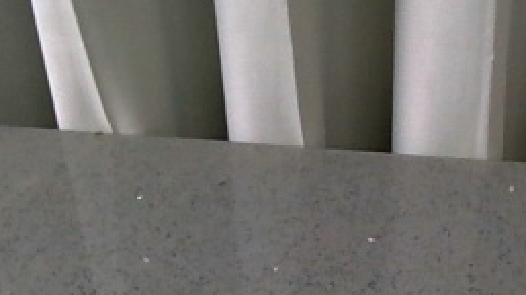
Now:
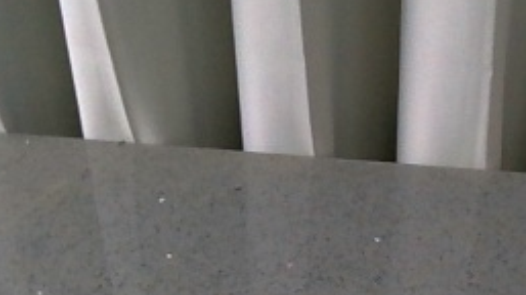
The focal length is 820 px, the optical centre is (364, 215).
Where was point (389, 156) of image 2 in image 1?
[384, 143]
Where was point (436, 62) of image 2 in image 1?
[433, 46]
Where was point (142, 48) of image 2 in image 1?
[117, 33]
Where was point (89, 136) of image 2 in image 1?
[63, 125]
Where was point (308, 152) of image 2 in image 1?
[296, 141]
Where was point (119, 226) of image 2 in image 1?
[94, 227]
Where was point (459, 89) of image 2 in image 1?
[458, 74]
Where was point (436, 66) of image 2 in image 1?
[433, 50]
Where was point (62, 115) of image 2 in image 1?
[36, 104]
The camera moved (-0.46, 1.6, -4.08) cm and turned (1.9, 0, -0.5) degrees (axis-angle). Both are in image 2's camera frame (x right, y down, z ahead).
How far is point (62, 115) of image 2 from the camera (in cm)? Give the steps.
Same point in image 1: (36, 104)
Lens distortion: small
Without the rotation = (36, 104) rotated by (-1.9, 0, 0.5) degrees = (38, 129)
Disparity in x = 38 − 62 = -24 px
Pixels from centre = 38 − 364 = -326 px
Depth = (focal length × move right − pixels from centre × move ahead) / disparity = (820 × (-0.46) − (-326) × (-4.08)) / (-24) = (-377.2 − 1330.08) / (-24) = -1707.28 / (-24) = 71.1 cm
